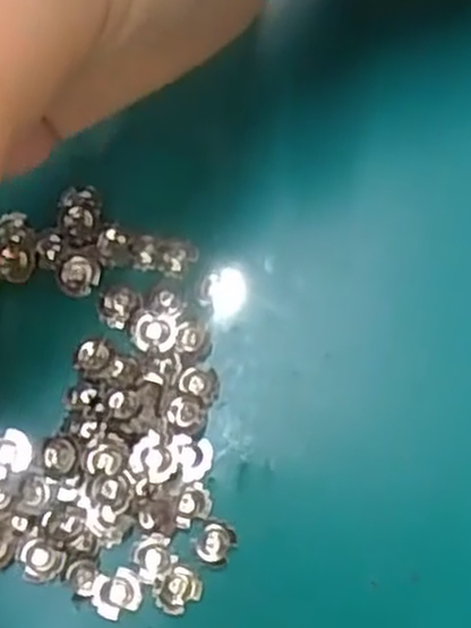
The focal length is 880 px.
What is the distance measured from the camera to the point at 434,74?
0.850 feet

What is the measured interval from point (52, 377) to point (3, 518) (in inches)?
1.41

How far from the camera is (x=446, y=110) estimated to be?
26.9cm

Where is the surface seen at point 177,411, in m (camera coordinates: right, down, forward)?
(-0.014, 0.023, 0.207)

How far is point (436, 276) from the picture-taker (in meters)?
0.298

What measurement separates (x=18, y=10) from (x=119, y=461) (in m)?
0.103

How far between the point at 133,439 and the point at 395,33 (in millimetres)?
133

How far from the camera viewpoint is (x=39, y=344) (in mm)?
221

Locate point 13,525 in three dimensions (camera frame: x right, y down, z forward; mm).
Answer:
(-51, 48, 201)

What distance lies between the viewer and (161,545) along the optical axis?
199 mm

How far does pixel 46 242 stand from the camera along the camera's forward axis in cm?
22.5

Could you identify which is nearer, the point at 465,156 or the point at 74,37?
the point at 74,37

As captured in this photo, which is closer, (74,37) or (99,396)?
(74,37)

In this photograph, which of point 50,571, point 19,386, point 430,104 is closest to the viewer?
point 50,571

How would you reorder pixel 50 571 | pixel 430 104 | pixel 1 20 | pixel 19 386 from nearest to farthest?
pixel 1 20 < pixel 50 571 < pixel 19 386 < pixel 430 104

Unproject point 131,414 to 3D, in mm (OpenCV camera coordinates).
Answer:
(-24, 23, 204)

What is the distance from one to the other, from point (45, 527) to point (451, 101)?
17.0 cm

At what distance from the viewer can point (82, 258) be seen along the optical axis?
0.729ft

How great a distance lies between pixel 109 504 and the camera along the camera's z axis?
0.199 meters

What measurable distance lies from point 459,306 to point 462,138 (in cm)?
5.8

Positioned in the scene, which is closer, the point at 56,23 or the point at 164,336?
the point at 56,23

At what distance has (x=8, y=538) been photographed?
199 millimetres
